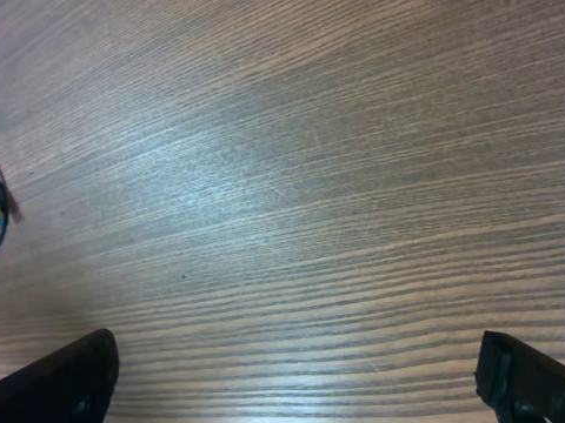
Need the closer of the surface at (224,314) and the surface at (426,52) to the camera. Answer: surface at (426,52)
Need the closer of the surface at (160,146) and the surface at (311,111) to the camera. Answer: surface at (311,111)
Need the closer of the surface at (473,200) and the surface at (219,189) to the camera. Answer: surface at (473,200)
How far off is the surface at (143,140) from whoever took this picture? I need it in centimetres. Answer: 29.0
Could you tell me how far apart the surface at (311,111) and the surface at (426,52) really are? I need it in centimetres. Answer: 7.2
